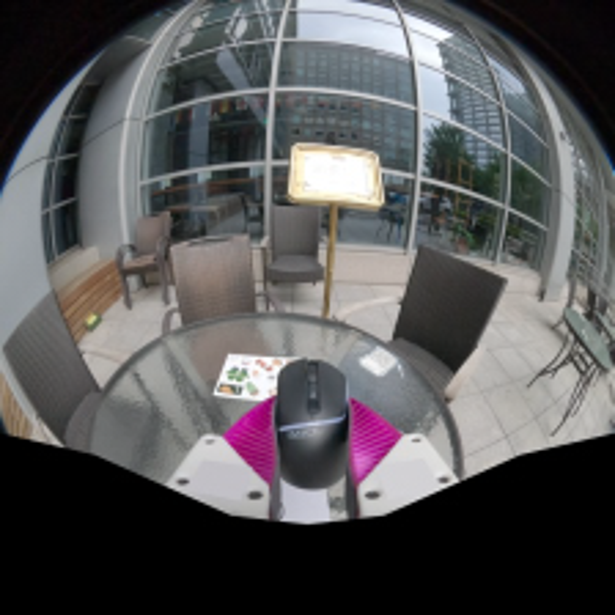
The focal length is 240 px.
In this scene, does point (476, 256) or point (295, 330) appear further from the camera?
point (476, 256)

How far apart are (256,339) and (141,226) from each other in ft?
9.239

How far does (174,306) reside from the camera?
93.36 inches

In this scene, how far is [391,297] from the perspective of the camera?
4.126 ft

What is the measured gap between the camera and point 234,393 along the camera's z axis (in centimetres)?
52.3

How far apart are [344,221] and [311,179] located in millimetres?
2079

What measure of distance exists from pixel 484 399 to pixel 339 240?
249.9 centimetres

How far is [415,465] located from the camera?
0.073 meters

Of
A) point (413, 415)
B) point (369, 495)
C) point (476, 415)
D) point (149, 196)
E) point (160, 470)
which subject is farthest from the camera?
point (149, 196)

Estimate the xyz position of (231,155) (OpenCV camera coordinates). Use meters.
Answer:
(-0.927, -1.848, 2.394)

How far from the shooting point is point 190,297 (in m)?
1.305

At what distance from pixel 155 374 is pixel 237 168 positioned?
270.4cm

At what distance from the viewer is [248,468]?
3.03 inches

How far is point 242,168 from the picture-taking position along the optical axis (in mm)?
2468

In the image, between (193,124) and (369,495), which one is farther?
(193,124)

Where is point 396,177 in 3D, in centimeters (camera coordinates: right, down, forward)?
(112.2, -164.0, 257.2)

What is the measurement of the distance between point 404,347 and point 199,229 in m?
2.841

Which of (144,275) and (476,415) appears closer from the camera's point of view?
(476,415)

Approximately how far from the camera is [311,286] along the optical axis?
9.360ft

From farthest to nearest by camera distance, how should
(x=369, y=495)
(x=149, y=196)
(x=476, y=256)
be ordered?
(x=476, y=256) > (x=149, y=196) > (x=369, y=495)

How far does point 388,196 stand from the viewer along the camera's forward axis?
2723mm

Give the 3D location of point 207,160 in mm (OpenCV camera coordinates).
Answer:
(-1266, -1837, 2409)

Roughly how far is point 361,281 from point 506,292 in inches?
110.85
